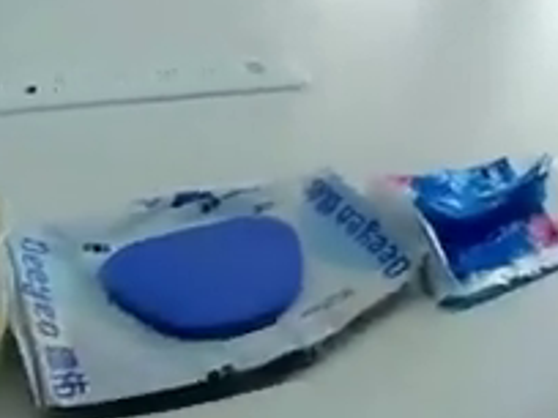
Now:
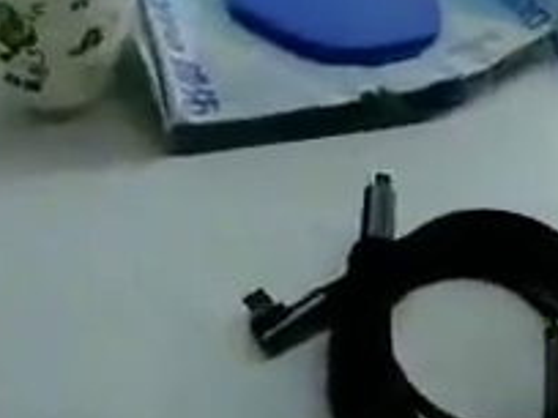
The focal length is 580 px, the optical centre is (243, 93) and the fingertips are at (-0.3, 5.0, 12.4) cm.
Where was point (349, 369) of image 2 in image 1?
out of view
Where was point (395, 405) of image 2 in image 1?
out of view
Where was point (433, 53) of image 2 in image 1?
[287, 319]
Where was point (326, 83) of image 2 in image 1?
[180, 362]
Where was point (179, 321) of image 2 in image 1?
out of view
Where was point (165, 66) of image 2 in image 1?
[39, 356]
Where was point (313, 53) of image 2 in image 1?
[172, 331]
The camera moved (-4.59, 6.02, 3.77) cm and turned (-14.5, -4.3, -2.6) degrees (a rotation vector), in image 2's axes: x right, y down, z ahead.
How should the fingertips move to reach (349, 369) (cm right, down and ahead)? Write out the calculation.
In image 1: out of view, so can't triangulate
Depth by eye ≈ 14.7 cm
Right of the camera ≈ 3.0 cm
Down from the camera ≈ 7.7 cm
From the fingertips = (right, down, depth) - fingertips = (3.0, 7.7, 14.7) - (-0.3, 5.0, 12.4) = (3.3, 2.7, 2.3) cm
Between the fingers? no
